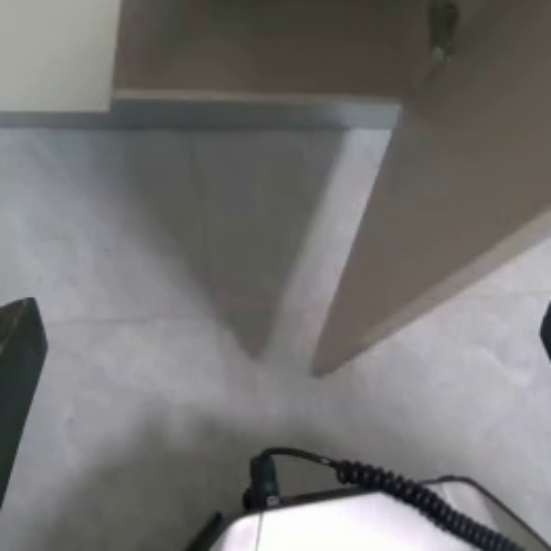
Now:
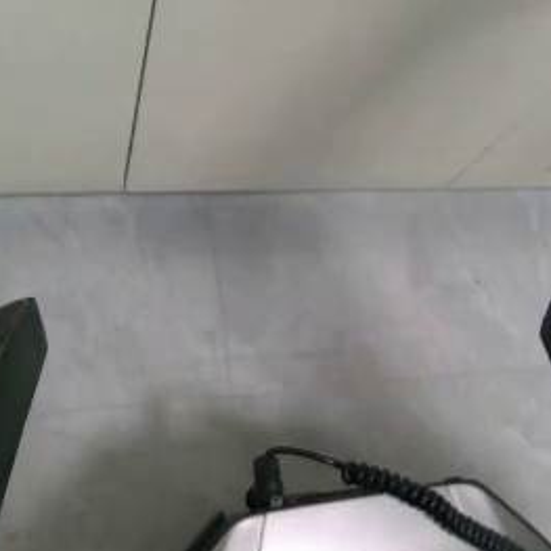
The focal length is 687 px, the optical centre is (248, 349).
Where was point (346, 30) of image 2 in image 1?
out of view
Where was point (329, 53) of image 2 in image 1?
out of view
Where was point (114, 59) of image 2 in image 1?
out of view
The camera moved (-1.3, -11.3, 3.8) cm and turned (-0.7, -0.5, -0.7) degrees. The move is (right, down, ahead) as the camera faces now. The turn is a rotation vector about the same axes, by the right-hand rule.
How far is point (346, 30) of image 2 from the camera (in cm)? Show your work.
Same point in image 1: out of view, so can't triangulate
Depth by eye: about 54.3 cm
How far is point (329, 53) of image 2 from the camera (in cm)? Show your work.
Same point in image 1: out of view, so can't triangulate
Depth by eye: about 57.0 cm
